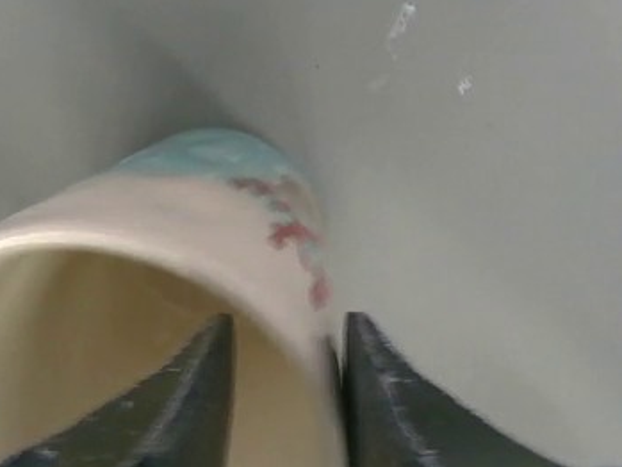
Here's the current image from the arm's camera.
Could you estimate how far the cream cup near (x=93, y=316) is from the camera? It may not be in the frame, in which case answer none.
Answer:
about 7.8 inches
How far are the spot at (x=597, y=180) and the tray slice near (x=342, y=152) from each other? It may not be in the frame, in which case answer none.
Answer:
none
